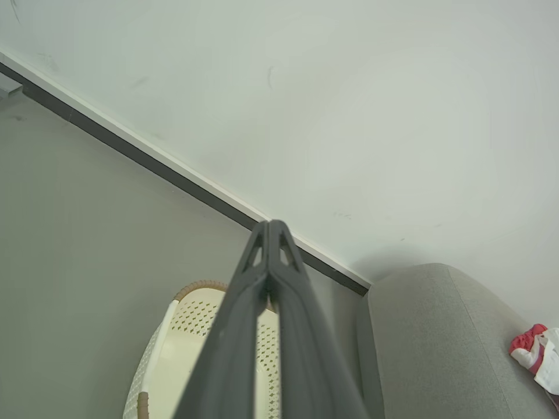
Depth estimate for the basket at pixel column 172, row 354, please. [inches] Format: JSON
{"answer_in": 20}
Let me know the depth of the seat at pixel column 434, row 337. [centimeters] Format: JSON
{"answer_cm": 62}
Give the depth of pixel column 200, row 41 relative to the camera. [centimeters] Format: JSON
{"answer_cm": 55}
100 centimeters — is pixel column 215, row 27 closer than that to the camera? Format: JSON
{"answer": true}
